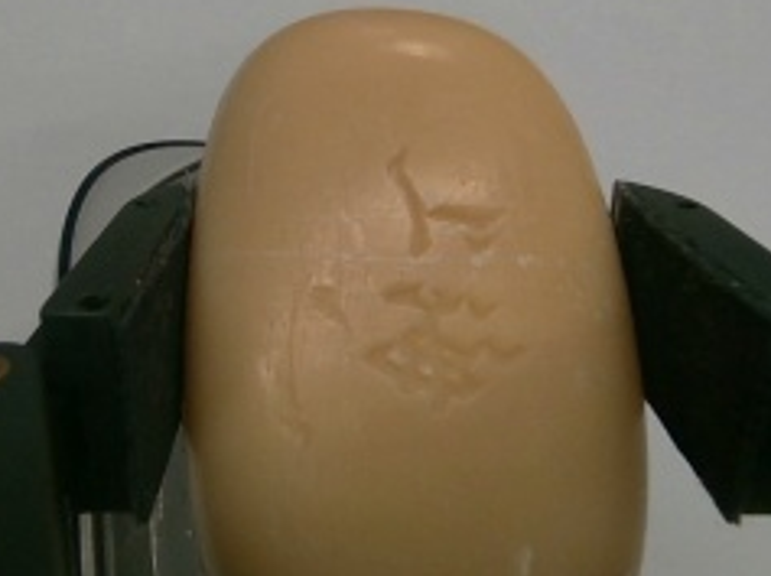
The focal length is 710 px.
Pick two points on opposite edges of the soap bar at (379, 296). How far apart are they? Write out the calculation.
True span ~ 5.2 cm
Edges: (190, 296), (626, 296)
Span in pixels = 626 - 190 = 436 px
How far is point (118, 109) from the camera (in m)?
0.229
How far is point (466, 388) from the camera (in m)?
0.074
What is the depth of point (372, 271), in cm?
7.8
